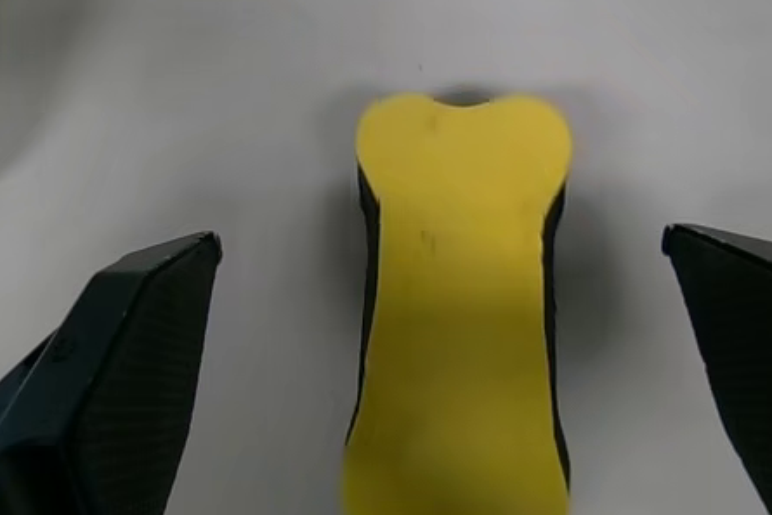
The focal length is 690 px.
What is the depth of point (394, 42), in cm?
12.9
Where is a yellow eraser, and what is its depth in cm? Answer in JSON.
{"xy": [457, 451], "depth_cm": 9.8}
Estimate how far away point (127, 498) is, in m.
0.069
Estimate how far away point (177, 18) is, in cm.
13.0
